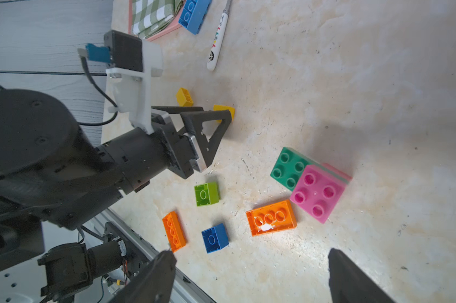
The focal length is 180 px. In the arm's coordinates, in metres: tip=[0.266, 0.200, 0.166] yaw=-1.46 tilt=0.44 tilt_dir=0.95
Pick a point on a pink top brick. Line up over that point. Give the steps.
Pink top brick: at (318, 191)
Where the gripper would land: (285, 187)
Error right in the picture ≈ 0.031 m
Error up in the picture ≈ 0.007 m (measured parallel to the ground, though from here the point appears below the landing spot)
Picture right, in the arm's axes = (cos(yaw), sin(yaw)) = (cos(-1.46), sin(-1.46)) = (0.111, -0.994)
Picture up, in the arm's axes = (-sin(yaw), cos(yaw)) = (0.994, 0.111)
Move = error right · picture right + error up · picture up = 0.031 · (0.111, -0.994) + 0.007 · (0.994, 0.111) = (0.010, -0.030) m
Target = tip + move = (0.266, 0.200) + (0.010, -0.030) = (0.276, 0.170) m
Distance to move = √(0.010² + (-0.030)²) = 0.032 m
Lined up to begin with (within 0.02 m)? 0.032 ≥ 0.02, so no
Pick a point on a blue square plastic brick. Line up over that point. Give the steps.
Blue square plastic brick: at (214, 235)
Where the gripper would land: (285, 187)
Error right in the picture ≈ -0.111 m
Error up in the picture ≈ -0.101 m
Picture right, in the arm's axes = (cos(yaw), sin(yaw)) = (cos(-1.46), sin(-1.46)) = (0.111, -0.994)
Picture up, in the arm's axes = (-sin(yaw), cos(yaw)) = (0.994, 0.111)
Move = error right · picture right + error up · picture up = -0.111 · (0.111, -0.994) + (-0.101) · (0.994, 0.111) = (-0.113, 0.099) m
Target = tip + move = (0.266, 0.200) + (-0.113, 0.099) = (0.153, 0.299) m
Distance to move = √((-0.113)² + 0.099²) = 0.150 m
Lined up to begin with (within 0.02 m)? 0.150 ≥ 0.02, so no
